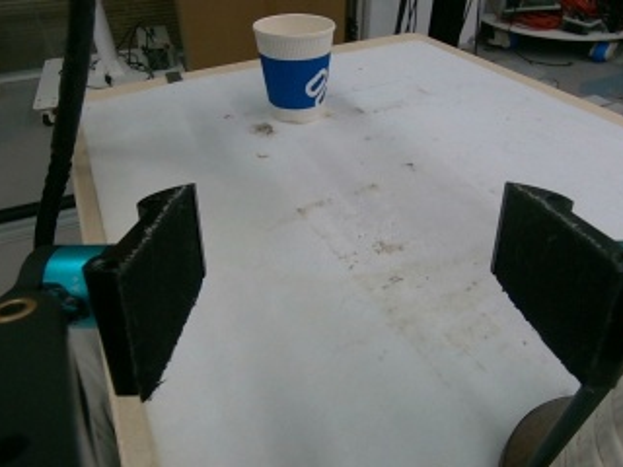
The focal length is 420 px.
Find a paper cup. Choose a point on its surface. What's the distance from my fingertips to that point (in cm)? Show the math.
Where the fingertips would meet: at (348, 257), depth: about 11.2 cm
Paper cup: at (293, 71), depth: about 41.1 cm
Ahead = object depth - fingertip depth = 41.1 - 11.2 = 29.9 cm
Right of the fingertips: about -3.0 cm
Down from the fingertips: about -16.4 cm
Distance = sqrt(ahead^2 + right^2 + down^2) = sqrt(29.9^2 + (-3.0)^2 + (-16.4)^2) = 34.2 cm
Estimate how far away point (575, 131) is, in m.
0.435
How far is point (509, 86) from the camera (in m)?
0.529
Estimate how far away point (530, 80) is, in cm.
54.4
